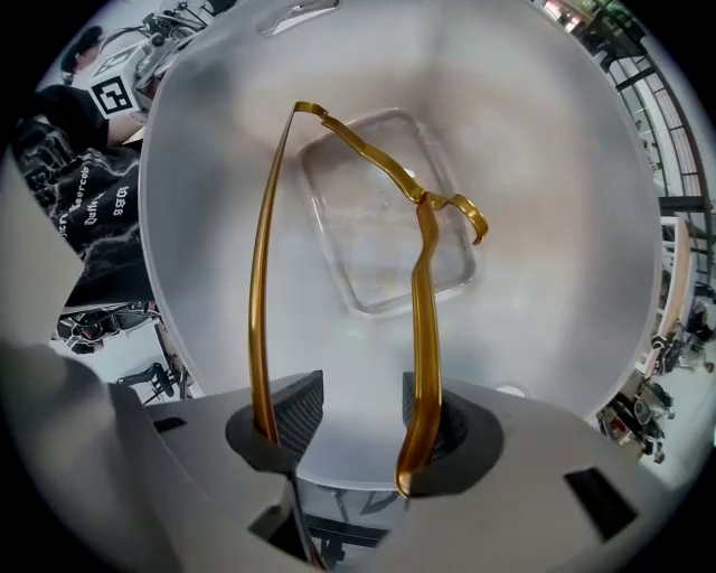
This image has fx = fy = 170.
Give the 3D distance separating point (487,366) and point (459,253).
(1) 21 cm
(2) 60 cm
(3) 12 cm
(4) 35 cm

(1)

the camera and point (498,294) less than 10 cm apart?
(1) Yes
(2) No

(2)

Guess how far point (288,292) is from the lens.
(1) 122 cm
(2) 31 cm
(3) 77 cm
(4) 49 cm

(2)

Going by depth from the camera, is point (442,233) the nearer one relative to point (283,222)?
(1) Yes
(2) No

(1)

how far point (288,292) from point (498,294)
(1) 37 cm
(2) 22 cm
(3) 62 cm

(1)

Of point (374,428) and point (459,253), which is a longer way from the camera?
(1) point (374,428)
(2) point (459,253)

(1)

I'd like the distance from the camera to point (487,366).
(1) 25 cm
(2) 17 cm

(1)

